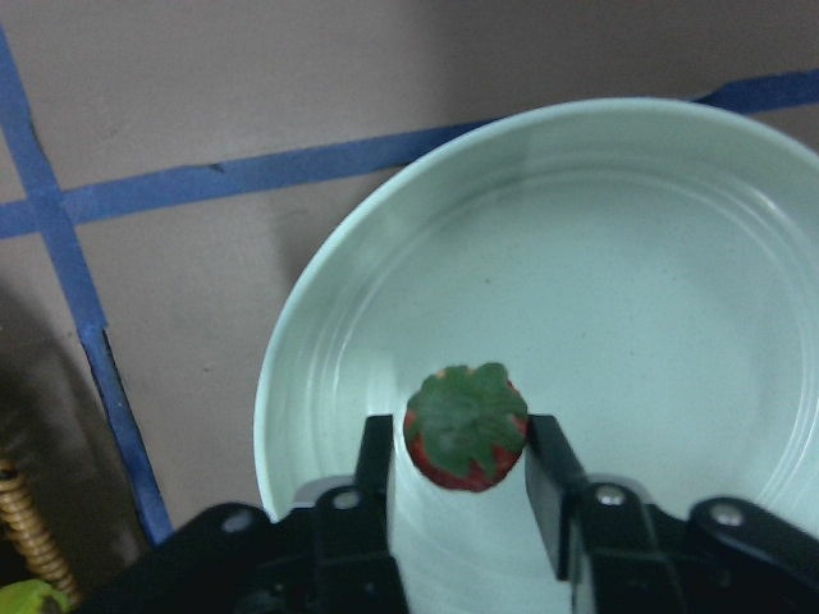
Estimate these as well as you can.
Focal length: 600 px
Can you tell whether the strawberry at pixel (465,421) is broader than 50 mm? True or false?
false
